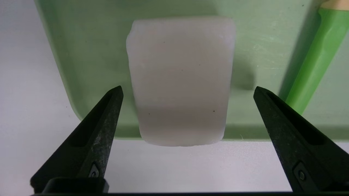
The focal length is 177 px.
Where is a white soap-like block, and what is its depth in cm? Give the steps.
Position in the image: (180, 79)
Edge pixels: (131, 83), (230, 80)
Apparent size = sqrt((230 - 131)**2 + (83 - 80)**2) = 99 px
Real size ~ 5.9 cm
Depth = focal length * real size / apparent size = 177 * 5.9 / 99 = 10.5 cm
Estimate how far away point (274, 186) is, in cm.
18.8
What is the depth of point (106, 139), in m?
0.091
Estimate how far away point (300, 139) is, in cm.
7.6
